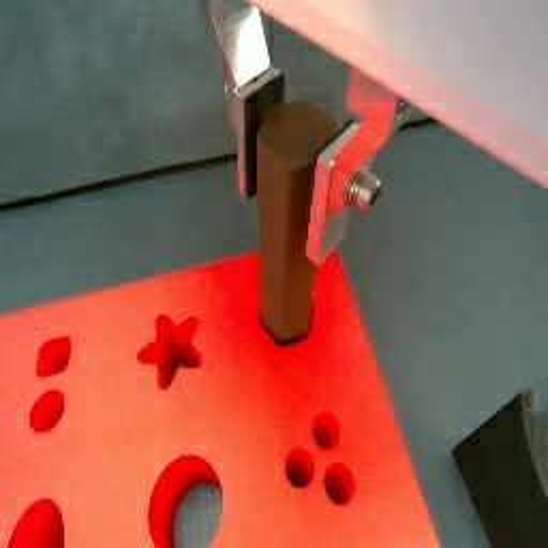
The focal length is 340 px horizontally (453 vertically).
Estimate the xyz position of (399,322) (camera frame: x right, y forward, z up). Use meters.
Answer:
(0.104, 0.264, -0.027)

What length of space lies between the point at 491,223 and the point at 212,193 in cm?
26.5

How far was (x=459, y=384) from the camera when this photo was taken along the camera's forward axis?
240mm

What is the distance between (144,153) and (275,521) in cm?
27.6

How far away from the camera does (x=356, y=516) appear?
0.159 meters

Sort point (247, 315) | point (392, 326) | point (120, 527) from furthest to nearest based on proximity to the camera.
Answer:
point (392, 326)
point (247, 315)
point (120, 527)

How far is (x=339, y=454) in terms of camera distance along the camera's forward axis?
0.563 feet

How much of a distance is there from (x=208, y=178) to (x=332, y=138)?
0.242 metres

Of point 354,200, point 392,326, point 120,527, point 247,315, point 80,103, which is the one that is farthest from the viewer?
point 80,103

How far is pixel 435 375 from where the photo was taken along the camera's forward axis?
0.244m

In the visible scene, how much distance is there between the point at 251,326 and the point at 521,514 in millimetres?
160

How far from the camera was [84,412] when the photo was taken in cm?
18.2

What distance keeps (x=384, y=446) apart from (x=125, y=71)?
1.051 feet

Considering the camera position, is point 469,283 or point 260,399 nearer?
point 260,399

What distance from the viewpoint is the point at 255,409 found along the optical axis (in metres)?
0.182

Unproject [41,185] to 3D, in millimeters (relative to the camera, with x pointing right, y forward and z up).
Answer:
(-216, 317, 65)

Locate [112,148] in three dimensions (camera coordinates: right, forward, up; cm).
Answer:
(-15.0, 32.3, 9.3)

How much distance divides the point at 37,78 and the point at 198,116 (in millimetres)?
145

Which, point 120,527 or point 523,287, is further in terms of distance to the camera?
point 523,287

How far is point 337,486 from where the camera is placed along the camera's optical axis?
0.586 ft

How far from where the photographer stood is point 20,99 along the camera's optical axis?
30.4cm

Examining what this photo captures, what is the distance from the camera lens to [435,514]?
0.203m

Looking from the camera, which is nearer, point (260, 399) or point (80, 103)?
point (260, 399)
